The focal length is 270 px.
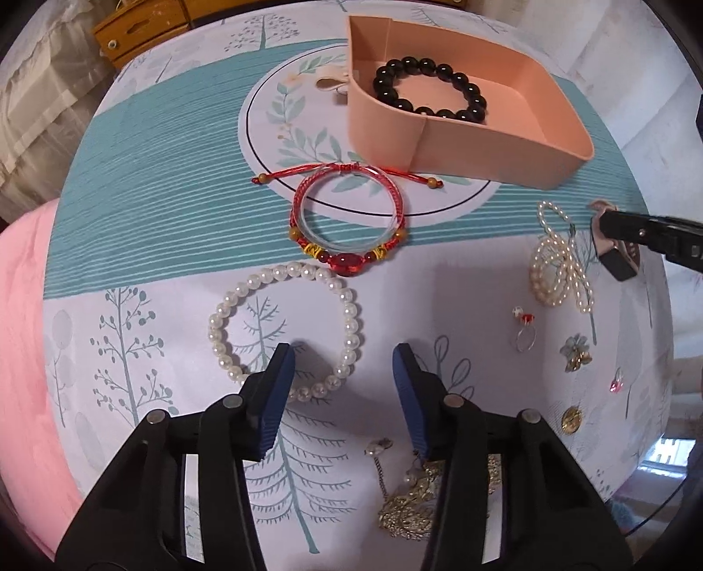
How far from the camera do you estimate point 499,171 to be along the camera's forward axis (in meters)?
0.140

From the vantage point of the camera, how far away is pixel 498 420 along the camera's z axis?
6.3 cm

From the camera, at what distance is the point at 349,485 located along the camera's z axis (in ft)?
0.369

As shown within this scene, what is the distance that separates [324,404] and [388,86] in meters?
0.206

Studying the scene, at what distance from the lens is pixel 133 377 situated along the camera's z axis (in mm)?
122

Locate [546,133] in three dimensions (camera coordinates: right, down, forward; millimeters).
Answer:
(175, -124, 161)

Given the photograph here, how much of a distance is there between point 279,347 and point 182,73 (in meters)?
0.295

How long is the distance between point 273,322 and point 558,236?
19.2 centimetres

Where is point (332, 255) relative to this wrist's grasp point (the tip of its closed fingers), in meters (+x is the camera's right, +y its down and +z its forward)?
(-0.006, -0.045, 0.001)

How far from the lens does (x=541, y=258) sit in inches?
5.52

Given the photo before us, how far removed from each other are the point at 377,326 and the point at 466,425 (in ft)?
0.246

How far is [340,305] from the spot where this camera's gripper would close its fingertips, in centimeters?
2.1

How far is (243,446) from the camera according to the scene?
0.205 feet

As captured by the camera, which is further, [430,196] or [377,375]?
[430,196]

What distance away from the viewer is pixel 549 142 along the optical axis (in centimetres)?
16.0

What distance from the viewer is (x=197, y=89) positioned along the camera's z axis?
176 mm

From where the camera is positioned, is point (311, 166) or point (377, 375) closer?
point (377, 375)

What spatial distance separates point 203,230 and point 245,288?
4.7 cm

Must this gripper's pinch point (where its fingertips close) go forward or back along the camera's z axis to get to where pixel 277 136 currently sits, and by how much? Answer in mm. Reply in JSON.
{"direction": "forward", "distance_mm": 28}

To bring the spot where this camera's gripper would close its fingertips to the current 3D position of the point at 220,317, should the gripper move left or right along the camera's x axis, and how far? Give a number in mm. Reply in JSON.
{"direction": "left", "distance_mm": 65}

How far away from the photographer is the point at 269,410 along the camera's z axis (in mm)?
77

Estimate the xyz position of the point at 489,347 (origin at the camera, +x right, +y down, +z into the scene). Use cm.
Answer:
(7.9, 3.8, 12.9)

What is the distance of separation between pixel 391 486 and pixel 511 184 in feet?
0.661

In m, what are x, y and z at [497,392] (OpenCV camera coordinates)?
(0.085, 0.064, 0.123)

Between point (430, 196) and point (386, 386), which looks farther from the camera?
point (430, 196)
